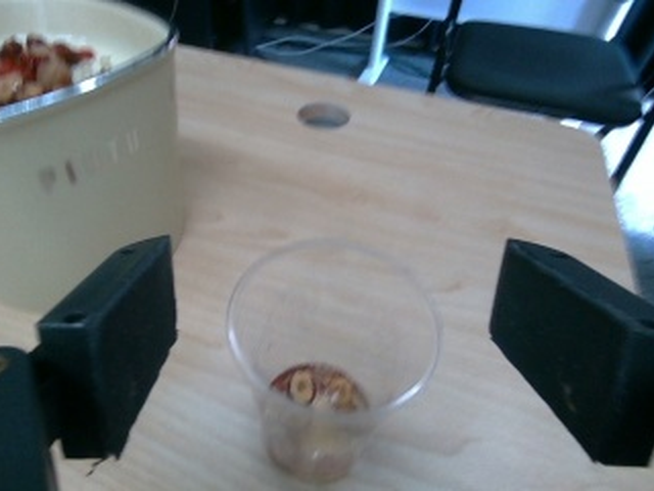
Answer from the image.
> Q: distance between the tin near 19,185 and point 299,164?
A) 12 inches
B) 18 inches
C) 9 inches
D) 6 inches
C)
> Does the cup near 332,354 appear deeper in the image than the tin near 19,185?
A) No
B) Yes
B)
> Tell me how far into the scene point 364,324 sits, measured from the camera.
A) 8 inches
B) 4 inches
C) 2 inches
A)
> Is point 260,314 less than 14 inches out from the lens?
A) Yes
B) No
A)
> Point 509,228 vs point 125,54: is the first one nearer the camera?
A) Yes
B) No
B)
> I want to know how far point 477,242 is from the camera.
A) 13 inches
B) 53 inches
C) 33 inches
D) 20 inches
A)
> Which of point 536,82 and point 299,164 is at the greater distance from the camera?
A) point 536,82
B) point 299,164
A)
